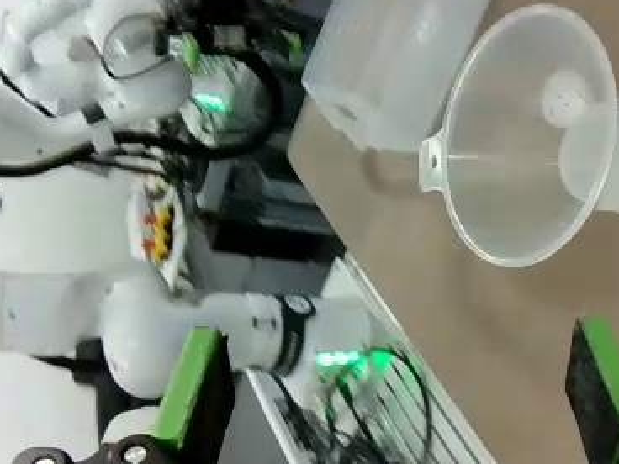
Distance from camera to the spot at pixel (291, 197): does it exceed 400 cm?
No.
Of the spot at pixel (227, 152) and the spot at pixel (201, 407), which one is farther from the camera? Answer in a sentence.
Ranking the spot at pixel (201, 407) and the spot at pixel (227, 152) by depth, the farther comes out as the spot at pixel (227, 152).
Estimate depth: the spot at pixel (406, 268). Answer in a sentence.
From the viewpoint of this photo, the spot at pixel (406, 268) is 64.5 cm away.
